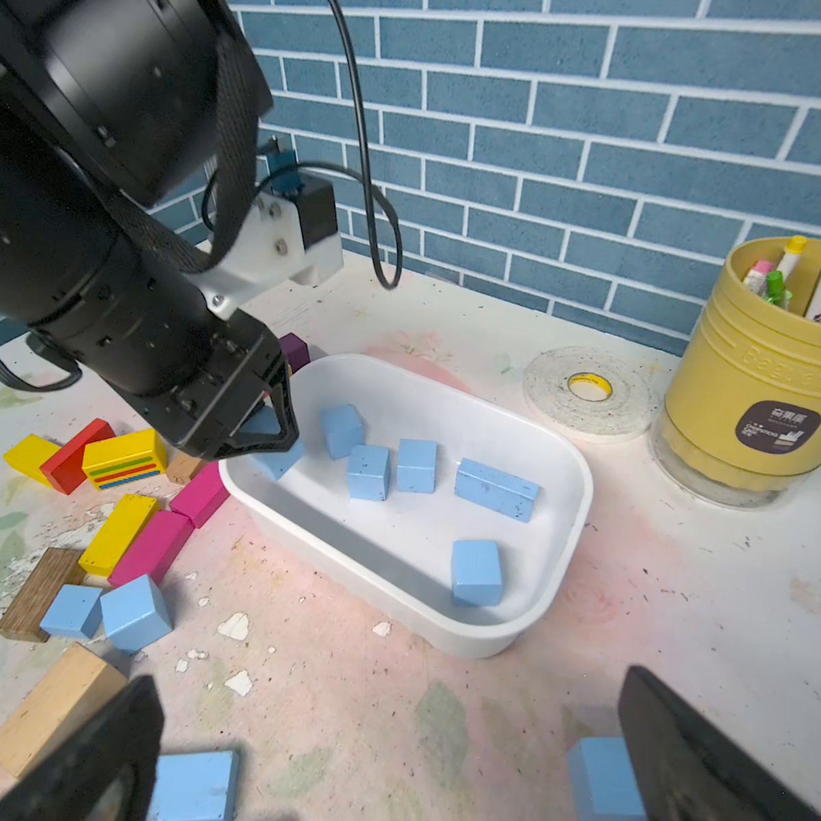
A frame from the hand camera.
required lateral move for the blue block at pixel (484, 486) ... right
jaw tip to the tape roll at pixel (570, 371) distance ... 0.448 m
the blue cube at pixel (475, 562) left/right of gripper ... right
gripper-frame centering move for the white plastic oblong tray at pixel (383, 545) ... 0.001 m right, 0.149 m down
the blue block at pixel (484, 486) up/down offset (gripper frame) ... 0.112 m down
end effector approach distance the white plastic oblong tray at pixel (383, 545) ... 0.218 m
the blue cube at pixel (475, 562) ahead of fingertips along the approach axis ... 0.177 m
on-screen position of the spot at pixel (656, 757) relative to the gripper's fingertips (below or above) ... below
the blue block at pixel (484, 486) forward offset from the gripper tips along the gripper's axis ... 0.240 m
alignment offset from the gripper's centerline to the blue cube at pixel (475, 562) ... 0.062 m right, 0.127 m down
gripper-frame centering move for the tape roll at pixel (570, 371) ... 0.196 m right, 0.081 m down
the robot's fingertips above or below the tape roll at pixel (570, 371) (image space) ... below
